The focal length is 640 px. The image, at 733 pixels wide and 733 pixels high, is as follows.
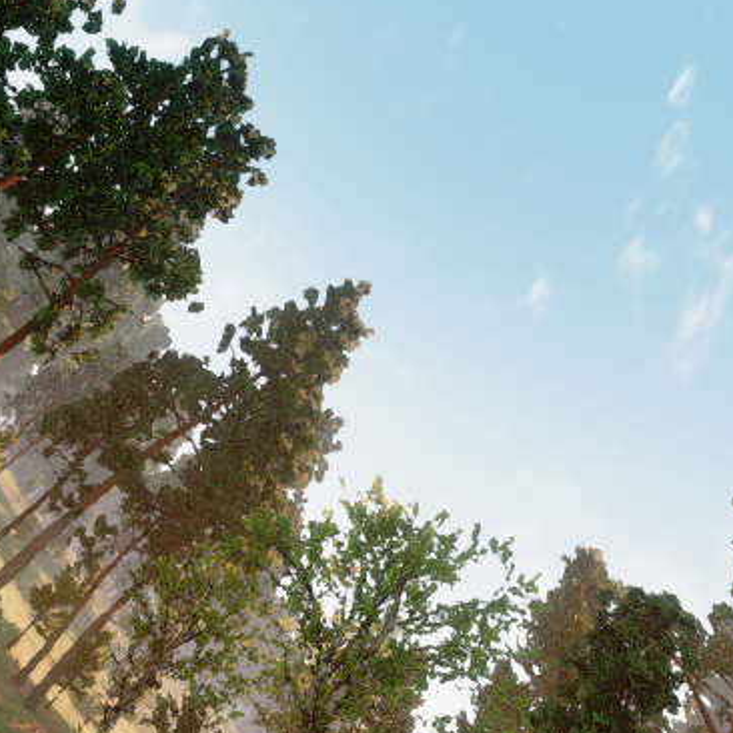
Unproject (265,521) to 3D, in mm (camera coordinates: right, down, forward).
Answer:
(-6397, 8804, 40165)

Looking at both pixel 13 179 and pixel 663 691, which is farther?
pixel 663 691

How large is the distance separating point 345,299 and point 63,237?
89.9 feet

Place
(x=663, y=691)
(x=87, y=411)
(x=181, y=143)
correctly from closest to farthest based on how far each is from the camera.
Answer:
(x=663, y=691), (x=181, y=143), (x=87, y=411)

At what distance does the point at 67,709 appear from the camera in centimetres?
5771

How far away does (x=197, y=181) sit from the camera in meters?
42.5

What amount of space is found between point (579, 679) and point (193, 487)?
99.6 ft

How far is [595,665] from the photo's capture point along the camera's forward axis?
3704cm

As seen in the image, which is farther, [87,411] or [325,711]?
[87,411]

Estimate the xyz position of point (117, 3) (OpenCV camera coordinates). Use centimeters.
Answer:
(-1578, -2296, 3576)

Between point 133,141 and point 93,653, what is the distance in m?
37.1

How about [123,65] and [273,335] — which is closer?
[123,65]

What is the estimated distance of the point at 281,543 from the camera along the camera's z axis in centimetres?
4117

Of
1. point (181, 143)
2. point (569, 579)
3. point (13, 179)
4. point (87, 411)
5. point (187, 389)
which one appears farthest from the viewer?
point (569, 579)

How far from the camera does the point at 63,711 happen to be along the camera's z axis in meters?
56.7

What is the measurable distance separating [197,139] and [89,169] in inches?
300

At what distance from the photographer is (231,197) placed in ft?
152

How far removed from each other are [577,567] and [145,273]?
56.1 metres

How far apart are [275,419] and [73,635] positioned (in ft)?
134

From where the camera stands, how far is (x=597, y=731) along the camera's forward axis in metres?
34.8

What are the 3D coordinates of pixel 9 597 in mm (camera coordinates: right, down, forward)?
(-33404, 20623, 60580)

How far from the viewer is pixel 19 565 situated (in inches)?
1841

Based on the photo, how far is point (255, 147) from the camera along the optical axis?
1870 inches
